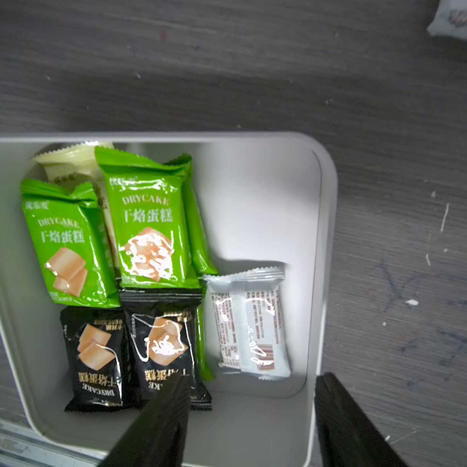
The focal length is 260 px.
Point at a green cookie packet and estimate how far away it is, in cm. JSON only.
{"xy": [64, 216], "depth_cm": 15.2}
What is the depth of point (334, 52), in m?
0.145
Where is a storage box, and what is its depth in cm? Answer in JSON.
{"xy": [266, 177], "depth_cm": 16.7}
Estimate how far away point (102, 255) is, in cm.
16.1
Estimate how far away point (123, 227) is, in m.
0.153
